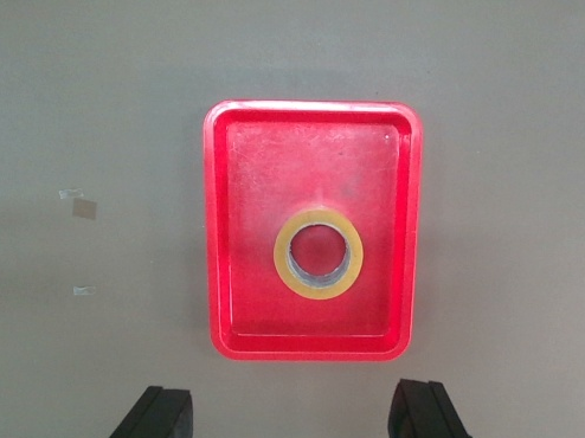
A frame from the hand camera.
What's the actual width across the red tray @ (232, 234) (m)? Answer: 0.266 m
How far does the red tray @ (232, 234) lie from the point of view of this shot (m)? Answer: 0.603 m
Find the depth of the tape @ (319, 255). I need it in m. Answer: 0.610 m
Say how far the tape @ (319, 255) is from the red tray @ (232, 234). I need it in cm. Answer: 11.7 cm
